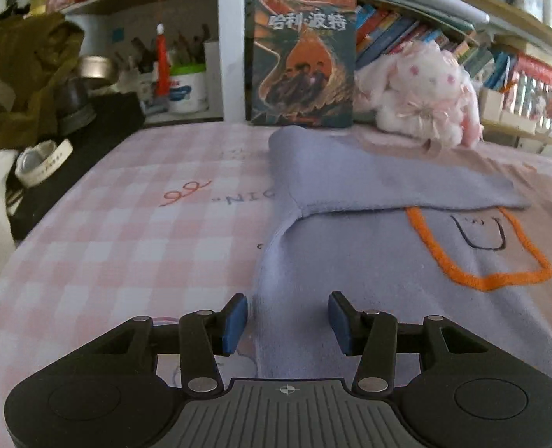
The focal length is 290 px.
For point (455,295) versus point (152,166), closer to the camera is point (455,295).
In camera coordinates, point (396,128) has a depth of 0.429 m.
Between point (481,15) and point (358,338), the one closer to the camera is point (358,338).
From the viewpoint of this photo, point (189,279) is 0.189 m away.
